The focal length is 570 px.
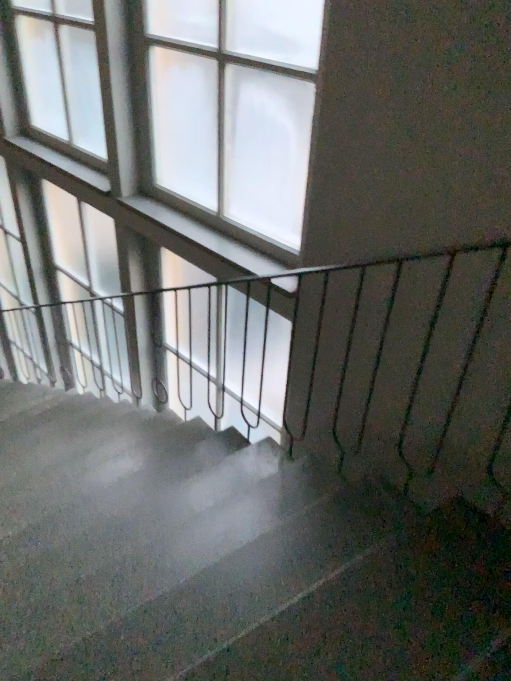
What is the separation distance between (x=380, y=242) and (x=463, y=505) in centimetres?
101

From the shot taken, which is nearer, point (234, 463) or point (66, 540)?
point (66, 540)

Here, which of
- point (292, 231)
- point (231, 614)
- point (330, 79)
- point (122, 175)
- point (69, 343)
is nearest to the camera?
point (231, 614)

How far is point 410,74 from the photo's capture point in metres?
1.87

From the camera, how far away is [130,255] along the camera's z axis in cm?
395

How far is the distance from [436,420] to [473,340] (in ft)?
2.47

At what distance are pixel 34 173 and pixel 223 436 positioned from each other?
109 inches

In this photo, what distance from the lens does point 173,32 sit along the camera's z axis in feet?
9.58

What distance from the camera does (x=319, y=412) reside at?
101 inches

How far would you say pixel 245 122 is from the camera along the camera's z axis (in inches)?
112

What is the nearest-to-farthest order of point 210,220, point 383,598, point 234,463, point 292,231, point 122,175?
point 383,598 < point 234,463 < point 292,231 < point 210,220 < point 122,175

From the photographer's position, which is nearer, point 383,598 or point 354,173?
point 383,598

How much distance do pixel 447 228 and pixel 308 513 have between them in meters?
1.08

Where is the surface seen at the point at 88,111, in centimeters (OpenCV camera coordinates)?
(-116, -155, 398)

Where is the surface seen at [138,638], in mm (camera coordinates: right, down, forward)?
(-308, 811, 1513)

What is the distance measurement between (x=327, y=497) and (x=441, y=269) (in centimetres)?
94

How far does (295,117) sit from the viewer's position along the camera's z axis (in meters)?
2.58

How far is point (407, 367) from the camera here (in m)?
2.35

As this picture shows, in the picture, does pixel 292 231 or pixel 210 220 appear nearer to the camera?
pixel 292 231

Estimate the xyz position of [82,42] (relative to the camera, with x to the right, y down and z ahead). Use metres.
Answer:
(-1.14, -1.93, 3.79)

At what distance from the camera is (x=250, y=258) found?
119 inches

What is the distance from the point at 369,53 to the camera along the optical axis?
1939 millimetres

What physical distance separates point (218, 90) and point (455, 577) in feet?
7.99
